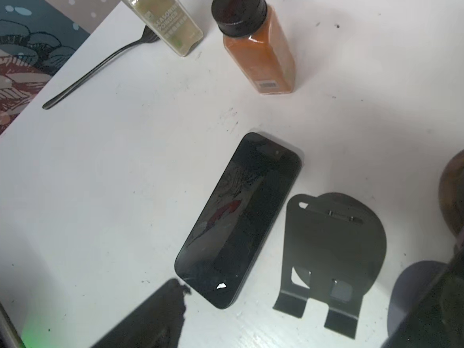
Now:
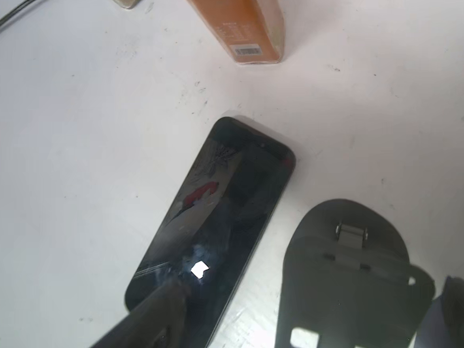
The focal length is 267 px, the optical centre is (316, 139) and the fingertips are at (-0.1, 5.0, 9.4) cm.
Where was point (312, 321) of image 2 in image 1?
[305, 261]
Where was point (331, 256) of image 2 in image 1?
[312, 206]
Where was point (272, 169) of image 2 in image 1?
[283, 171]
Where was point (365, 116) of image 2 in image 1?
[354, 131]
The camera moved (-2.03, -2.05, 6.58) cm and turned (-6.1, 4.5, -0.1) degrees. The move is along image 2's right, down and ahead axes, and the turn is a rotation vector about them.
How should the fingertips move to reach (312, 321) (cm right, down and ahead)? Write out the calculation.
Match in image 1: (305, 261)
Lens distortion: small
With the camera's turn undone = (305, 261) rotated by (6.1, -4.5, 0.1) degrees = (285, 229)
Shift in y = 229 - 321 = -92 px
Pixels from centre = 229 - 139 = 90 px
Depth = (focal length · move down - pixels from centre · move ahead) / shift = (267 · (-2.05) - 90 · 6.58) / (-92) = (-547.35 - 592.2) / (-92) = -1139.55 / (-92) = 12.4 cm
Right of the camera ≈ -0.2 cm
Down from the camera ≈ 7.9 cm
Offset = (right, down, depth) - fingertips = (-0.2, 7.9, 12.4) - (-0.1, 5.0, 9.4) = (-0.1, 2.9, 3.0) cm
Between the fingers? no
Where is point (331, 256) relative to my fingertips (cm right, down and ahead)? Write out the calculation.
Match in image 1: (312, 206)
Lens distortion: small
With the camera's turn undone = (312, 206) rotated by (6.1, -4.5, 0.1) degrees = (291, 177)
Shift in y = 177 - 256 = -79 px
Pixels from centre = 177 - 139 = 38 px
Depth = (focal length · move down - pixels from centre · move ahead) / shift = (267 · (-2.05) - 38 · 6.58) / (-79) = (-547.35 - 250.04) / (-79) = -797.39 / (-79) = 10.1 cm
Right of the camera ≈ 0.6 cm
Down from the camera ≈ 4.1 cm
Offset = (right, down, depth) - fingertips = (0.6, 4.1, 10.1) - (-0.1, 5.0, 9.4) = (0.7, -0.9, 0.7) cm
Between the fingers? maybe
